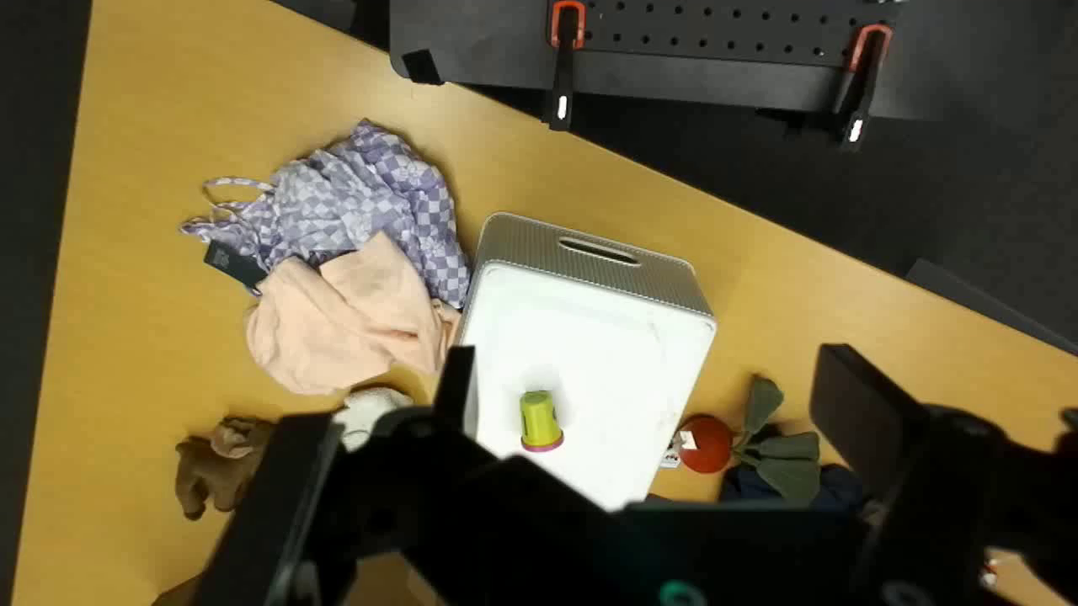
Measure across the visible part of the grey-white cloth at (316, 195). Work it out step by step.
Real size ≈ 30.2 cm
Endpoints: (222, 178), (454, 222)
Size in the image = √((454 − 222)² + (222 − 178)²) = 236 px
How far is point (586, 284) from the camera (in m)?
0.653
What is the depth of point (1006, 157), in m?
1.544
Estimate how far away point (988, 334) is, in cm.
83.8
